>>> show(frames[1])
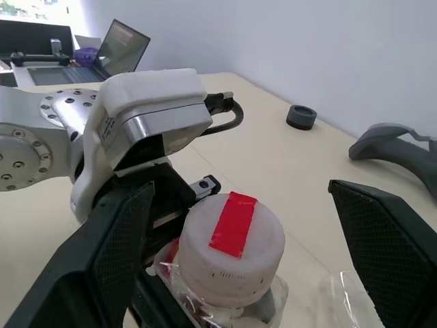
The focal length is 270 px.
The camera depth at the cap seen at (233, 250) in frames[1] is 9.0 cm.
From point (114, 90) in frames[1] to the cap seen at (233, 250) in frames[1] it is 7.0 cm.
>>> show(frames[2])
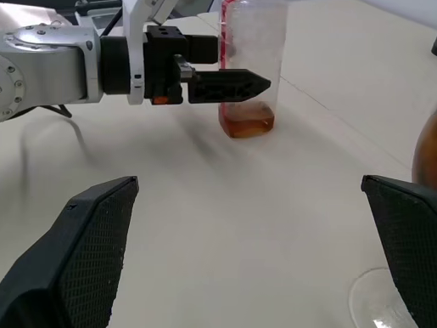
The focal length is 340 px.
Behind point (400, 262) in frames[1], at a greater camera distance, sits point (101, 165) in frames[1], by 6.7 cm.
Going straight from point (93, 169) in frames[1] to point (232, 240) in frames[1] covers 8.4 cm.
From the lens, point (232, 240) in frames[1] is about 9.3 cm away.
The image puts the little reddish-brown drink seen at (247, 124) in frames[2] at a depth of 35.2 cm.
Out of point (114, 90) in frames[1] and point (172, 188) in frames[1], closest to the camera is point (114, 90) in frames[1].
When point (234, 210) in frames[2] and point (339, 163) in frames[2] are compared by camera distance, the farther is point (339, 163) in frames[2].
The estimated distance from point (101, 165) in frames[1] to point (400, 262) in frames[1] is 12.4 cm.
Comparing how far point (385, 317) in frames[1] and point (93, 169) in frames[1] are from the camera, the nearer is point (385, 317) in frames[1].
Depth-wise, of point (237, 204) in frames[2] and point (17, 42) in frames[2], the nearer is point (17, 42) in frames[2].
